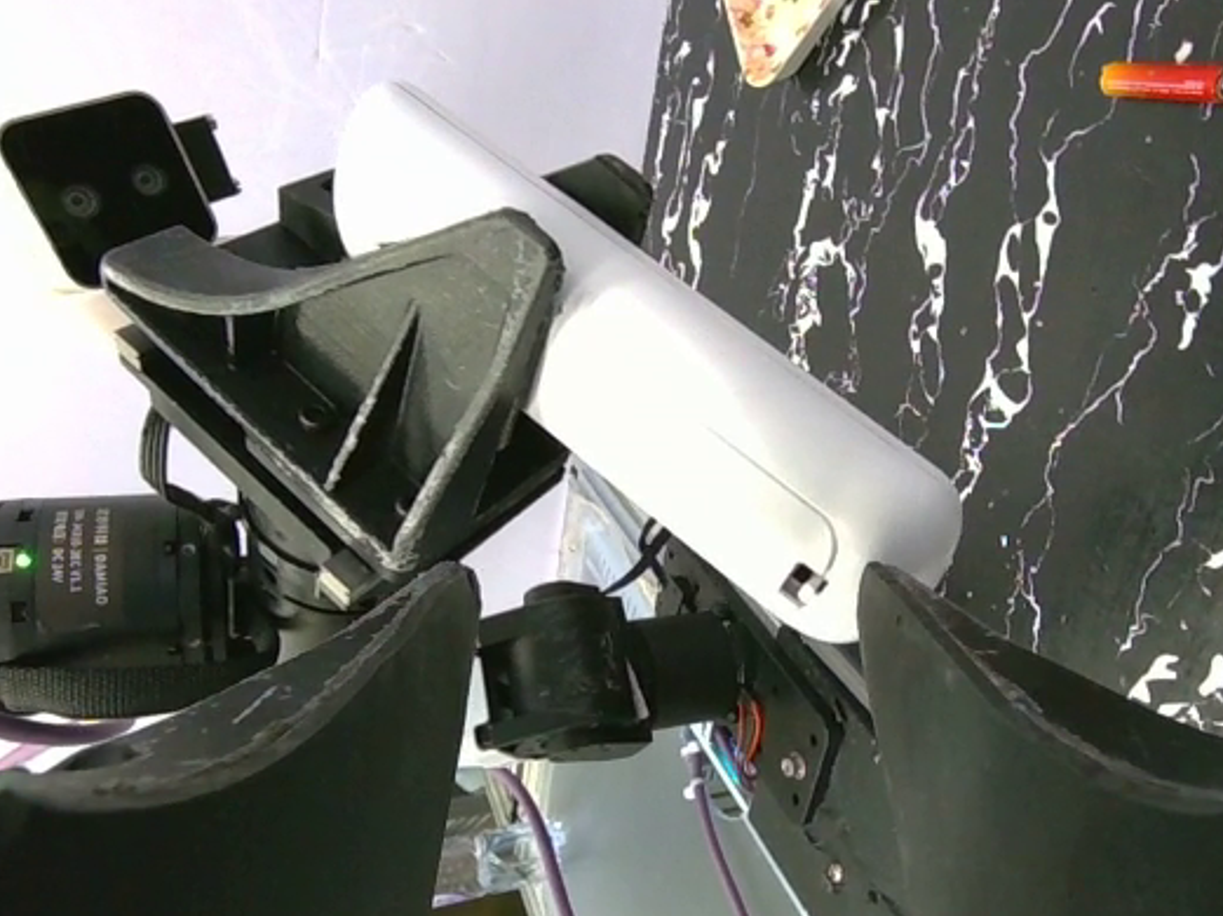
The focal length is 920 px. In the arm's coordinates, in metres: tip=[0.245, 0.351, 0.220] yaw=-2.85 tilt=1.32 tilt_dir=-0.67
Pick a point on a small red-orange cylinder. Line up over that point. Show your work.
Small red-orange cylinder: at (1165, 78)
Going straight down, the gripper lands at: (792, 584)
Offset right in the image ~ -0.049 m, after correcting for the viewing angle (in raw pixels, the point is right of the landing spot)
Offset up in the image ~ 0.144 m
Image right, in the arm's axes = (cos(yaw), sin(yaw)) = (cos(-2.85), sin(-2.85)) = (-0.958, -0.287)
Image up, in the arm's axes = (-sin(yaw), cos(yaw)) = (0.287, -0.958)
Move = offset right * image right + offset up * image up = -0.049 * (-0.958, -0.287) + 0.144 * (0.287, -0.958) = (0.088, -0.124) m
New position = tip + move = (0.245, 0.351) + (0.088, -0.124) = (0.333, 0.227) m
Length of the move = sqrt(0.088**2 + (-0.124)**2) = 0.152 m
Lined up already (within 0.02 m)? 0.152 >= 0.02, so no
